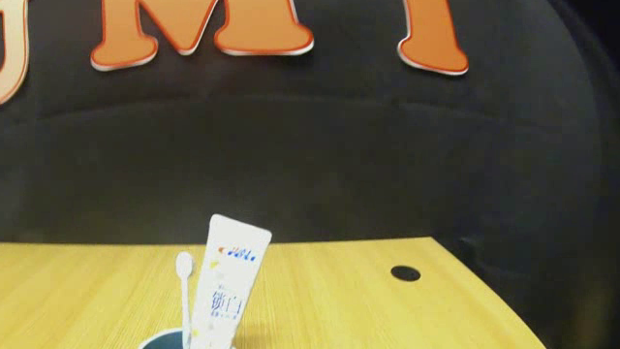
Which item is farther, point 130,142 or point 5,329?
point 130,142

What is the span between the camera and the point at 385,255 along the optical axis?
545 millimetres

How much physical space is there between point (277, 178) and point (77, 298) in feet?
1.281

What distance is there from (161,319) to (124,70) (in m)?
0.432

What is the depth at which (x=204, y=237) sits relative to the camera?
0.537m

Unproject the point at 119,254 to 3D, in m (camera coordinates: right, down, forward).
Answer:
(-0.350, 0.166, 0.477)

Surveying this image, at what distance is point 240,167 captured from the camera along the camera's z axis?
50.0 centimetres

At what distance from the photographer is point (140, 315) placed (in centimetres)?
31.5

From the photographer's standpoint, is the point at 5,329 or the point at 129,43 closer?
the point at 5,329

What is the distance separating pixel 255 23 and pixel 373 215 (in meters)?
0.420

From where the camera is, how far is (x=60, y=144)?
16.49 inches

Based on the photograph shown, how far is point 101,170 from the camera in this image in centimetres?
45.3

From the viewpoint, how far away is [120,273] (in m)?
0.410

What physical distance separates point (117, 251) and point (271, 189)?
0.326m

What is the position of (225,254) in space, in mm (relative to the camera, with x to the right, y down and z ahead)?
(-51, 56, 179)

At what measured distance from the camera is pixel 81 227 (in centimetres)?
48.0

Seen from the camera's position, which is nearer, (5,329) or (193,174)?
(5,329)

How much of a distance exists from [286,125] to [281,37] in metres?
0.160

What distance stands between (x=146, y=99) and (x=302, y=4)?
1.005 feet

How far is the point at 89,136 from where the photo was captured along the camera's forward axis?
427 mm

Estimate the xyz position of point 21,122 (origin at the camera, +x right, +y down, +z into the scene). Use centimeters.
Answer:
(-50.8, -14.5, 38.4)
